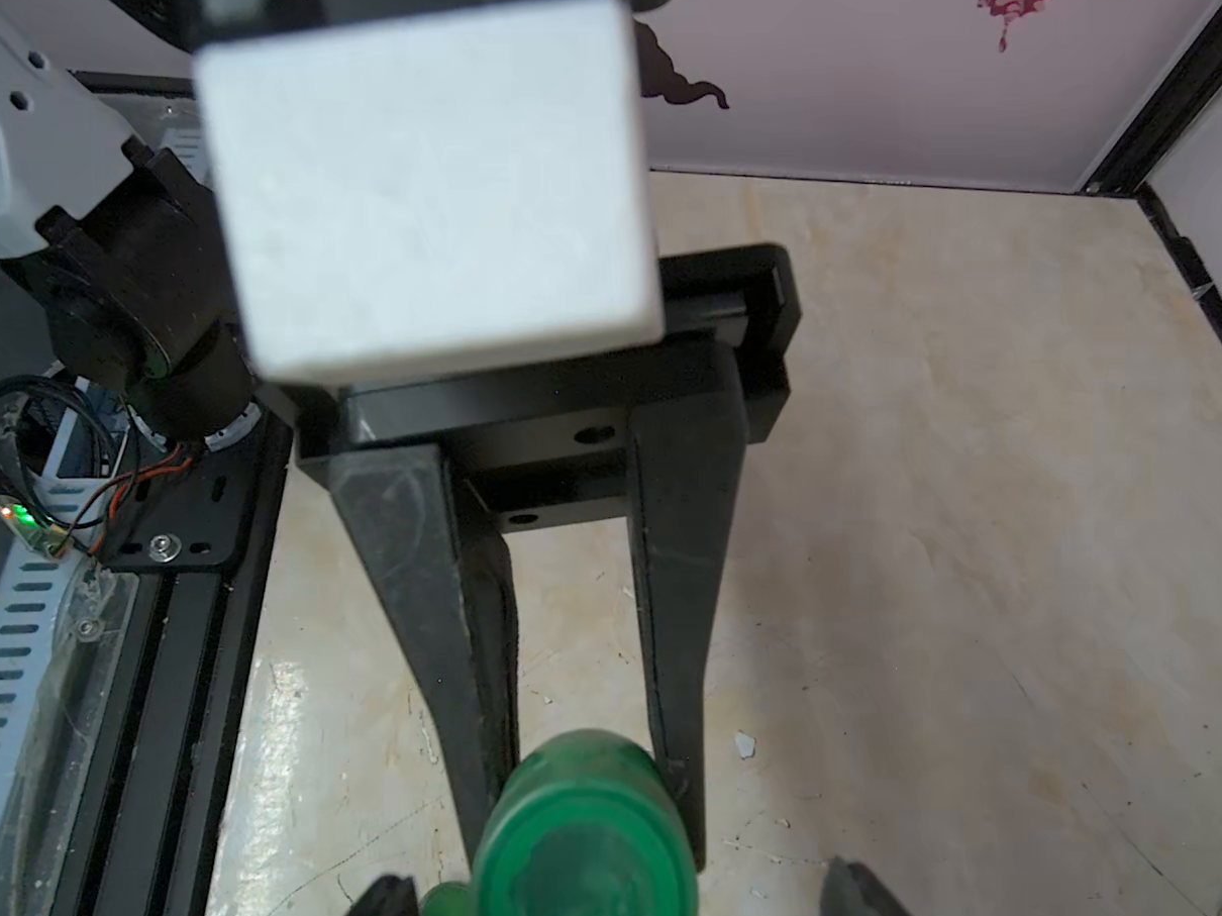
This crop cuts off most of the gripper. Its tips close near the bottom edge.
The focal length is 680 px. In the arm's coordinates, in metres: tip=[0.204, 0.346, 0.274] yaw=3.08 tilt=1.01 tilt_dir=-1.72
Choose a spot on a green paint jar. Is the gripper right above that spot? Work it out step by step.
Green paint jar: pixel (583, 878)
Where the gripper would land: (620, 908)
Error right in the picture ~ -0.006 m
Error up in the picture ~ 0.004 m
Picture right, in the arm's axes = (cos(yaw), sin(yaw)) = (cos(3.08), sin(3.08)) = (-0.998, 0.062)
Picture up, in the arm's axes = (-sin(yaw), cos(yaw)) = (-0.062, -0.998)
Move = error right * picture right + error up * picture up = -0.006 * (-0.998, 0.062) + 0.004 * (-0.062, -0.998) = (0.006, -0.004) m
New position = tip + move = (0.204, 0.346) + (0.006, -0.004) = (0.210, 0.342) m
Length of the move = sqrt(0.006**2 + (-0.004)**2) = 0.007 m
Lined up (within 0.02 m)? 0.007 < 0.02, so yes
